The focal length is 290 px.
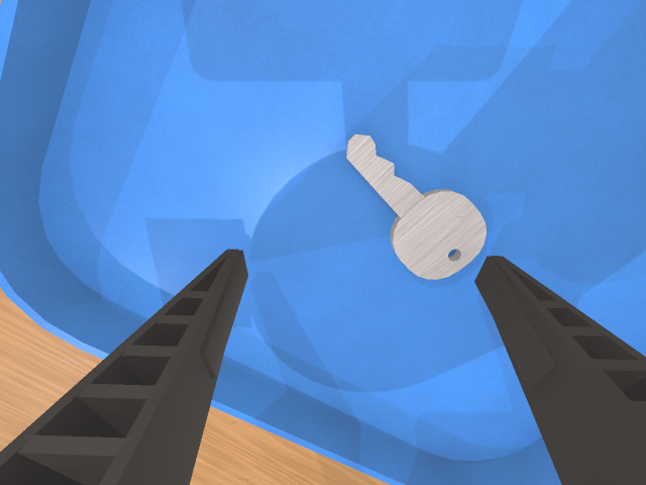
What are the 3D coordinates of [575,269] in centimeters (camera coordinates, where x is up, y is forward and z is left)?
(-0.9, 9.3, -8.2)

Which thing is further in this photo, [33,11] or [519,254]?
[519,254]

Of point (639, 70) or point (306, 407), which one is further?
point (306, 407)

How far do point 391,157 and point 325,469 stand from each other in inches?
5.41

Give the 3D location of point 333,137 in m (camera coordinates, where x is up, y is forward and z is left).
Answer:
(0.029, 0.079, -0.003)

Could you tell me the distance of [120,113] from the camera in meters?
0.077

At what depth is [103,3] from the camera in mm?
69

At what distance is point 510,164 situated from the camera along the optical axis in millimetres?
82

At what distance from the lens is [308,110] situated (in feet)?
0.253

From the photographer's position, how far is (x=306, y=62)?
7.3 centimetres

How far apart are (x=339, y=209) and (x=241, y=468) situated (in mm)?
127

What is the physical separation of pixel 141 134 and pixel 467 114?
0.293 ft

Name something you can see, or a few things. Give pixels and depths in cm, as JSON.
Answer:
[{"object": "key", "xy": [422, 217], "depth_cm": 8.3}, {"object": "tray", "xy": [267, 174], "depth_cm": 8.3}]

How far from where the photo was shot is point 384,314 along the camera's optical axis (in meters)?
0.099

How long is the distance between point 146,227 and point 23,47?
4.7 centimetres

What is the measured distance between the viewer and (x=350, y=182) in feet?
0.274

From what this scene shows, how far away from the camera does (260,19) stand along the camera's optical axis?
0.070 meters
